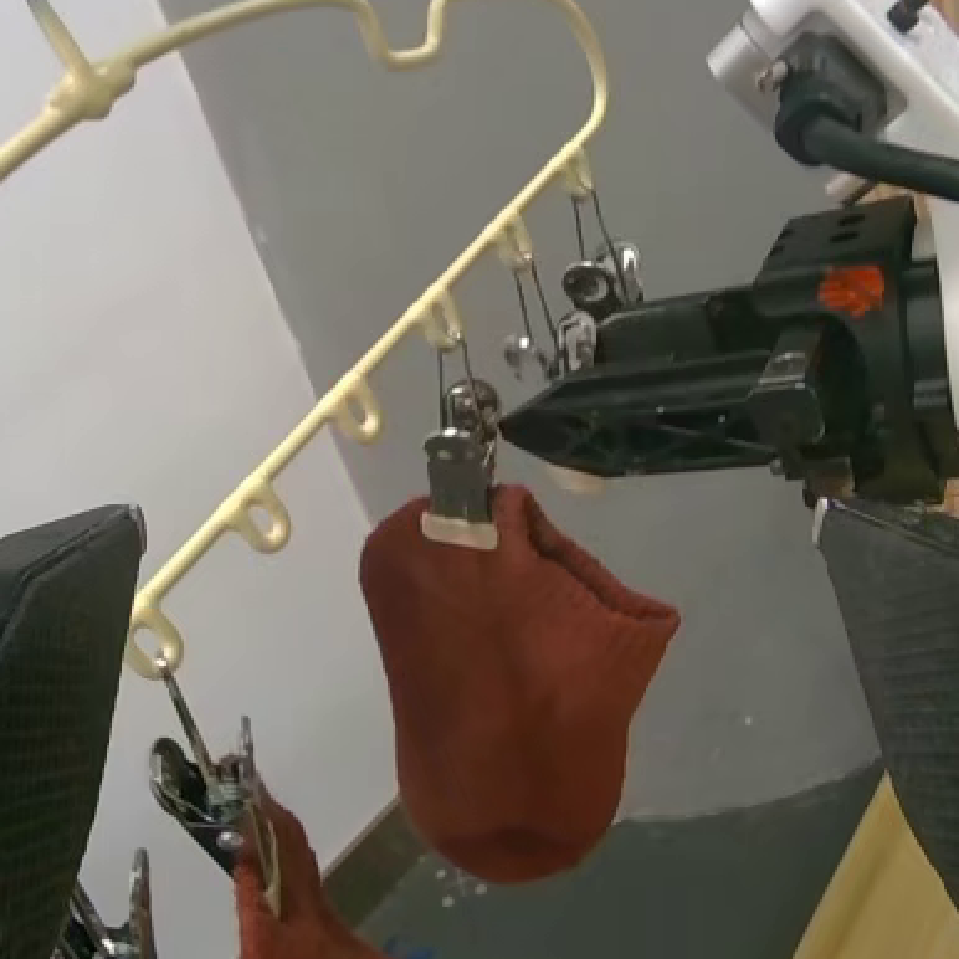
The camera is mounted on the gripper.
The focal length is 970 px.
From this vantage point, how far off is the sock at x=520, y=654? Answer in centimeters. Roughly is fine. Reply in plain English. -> From where the picture was taken, the sock at x=520, y=654 is about 25cm away.
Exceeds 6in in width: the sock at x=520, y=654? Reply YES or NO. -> NO
